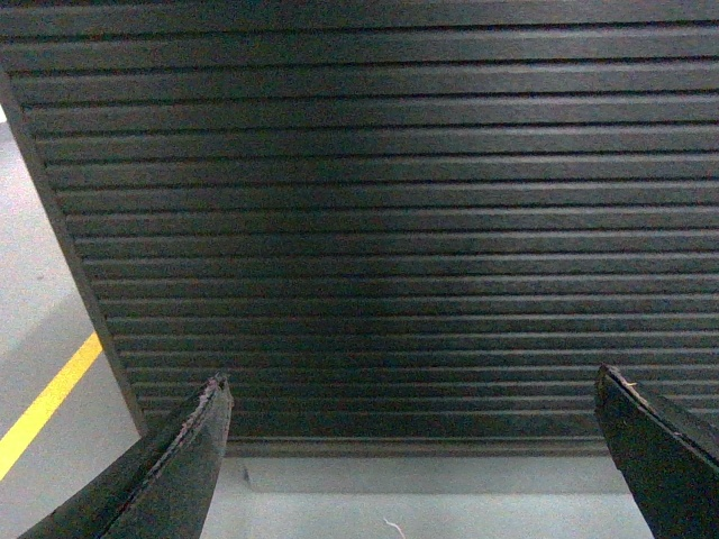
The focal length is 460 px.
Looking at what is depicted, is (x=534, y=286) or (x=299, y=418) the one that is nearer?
(x=534, y=286)

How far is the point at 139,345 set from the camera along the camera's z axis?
46.1 cm

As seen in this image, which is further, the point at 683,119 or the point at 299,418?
the point at 299,418

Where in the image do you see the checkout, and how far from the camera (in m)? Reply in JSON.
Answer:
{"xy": [371, 215], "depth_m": 0.382}

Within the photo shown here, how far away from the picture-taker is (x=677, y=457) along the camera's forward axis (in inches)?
2.93

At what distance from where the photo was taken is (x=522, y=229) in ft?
1.283

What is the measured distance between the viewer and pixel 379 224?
387mm

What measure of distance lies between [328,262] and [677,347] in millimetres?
358

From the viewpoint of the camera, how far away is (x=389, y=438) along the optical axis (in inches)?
20.93

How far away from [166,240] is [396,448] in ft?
1.144

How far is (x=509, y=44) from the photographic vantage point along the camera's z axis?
318 millimetres

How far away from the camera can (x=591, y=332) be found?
17.60 inches

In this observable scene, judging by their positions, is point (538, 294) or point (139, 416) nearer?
point (538, 294)

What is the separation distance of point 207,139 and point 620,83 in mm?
316

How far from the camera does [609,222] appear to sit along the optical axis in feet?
1.271

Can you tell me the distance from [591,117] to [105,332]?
0.490m

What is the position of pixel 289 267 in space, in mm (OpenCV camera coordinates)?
(-72, -11, 409)

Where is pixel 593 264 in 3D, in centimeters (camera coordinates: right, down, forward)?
(20.4, -1.4, 40.8)
